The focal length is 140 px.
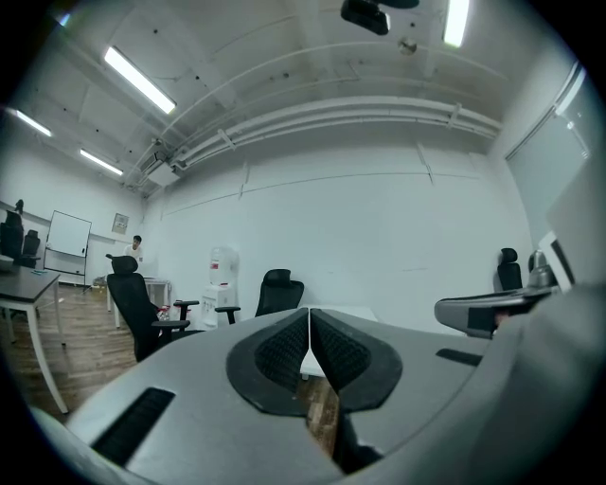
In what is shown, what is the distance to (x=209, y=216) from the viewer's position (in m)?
2.004

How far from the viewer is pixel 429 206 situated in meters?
1.235

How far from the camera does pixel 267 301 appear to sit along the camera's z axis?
1.339 metres

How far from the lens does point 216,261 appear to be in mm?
1472

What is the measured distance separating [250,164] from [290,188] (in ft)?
3.061

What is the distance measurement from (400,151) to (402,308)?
183.2 centimetres

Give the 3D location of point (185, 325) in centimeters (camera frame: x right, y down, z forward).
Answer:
(-69.1, 48.3, 60.0)

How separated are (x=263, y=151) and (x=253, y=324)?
2.538 metres

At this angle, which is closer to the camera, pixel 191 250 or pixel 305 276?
pixel 305 276

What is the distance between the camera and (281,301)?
1.271m

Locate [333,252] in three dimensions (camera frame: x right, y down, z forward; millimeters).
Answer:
(273, 114, 1404)

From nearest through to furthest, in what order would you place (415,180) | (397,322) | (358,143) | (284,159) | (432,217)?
1. (397,322)
2. (432,217)
3. (415,180)
4. (358,143)
5. (284,159)

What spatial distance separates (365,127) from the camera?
5.486ft

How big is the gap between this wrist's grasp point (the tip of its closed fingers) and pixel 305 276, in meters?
1.351

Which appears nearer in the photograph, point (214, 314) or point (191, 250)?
point (214, 314)

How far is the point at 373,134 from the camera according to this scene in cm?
160.8

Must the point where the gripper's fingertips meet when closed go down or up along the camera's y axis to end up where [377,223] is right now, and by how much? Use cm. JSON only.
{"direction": "up", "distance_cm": 23.4}

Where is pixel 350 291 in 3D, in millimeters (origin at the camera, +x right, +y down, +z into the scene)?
(419, 475, 1276)

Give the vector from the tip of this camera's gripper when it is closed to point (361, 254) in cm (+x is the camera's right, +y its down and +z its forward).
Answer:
(52.3, 7.6, 122.1)

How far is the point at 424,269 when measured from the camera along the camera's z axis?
1.130 metres

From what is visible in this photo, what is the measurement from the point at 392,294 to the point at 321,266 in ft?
2.391

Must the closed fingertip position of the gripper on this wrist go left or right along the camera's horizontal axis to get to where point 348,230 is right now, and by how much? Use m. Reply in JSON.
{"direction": "right", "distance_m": 0.423}

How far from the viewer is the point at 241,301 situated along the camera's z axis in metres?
1.550

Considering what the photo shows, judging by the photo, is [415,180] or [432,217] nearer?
[432,217]

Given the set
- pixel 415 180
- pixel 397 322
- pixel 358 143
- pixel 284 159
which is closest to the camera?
pixel 397 322

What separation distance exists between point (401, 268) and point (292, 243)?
3.720 ft

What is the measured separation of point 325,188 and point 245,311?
1.702 metres
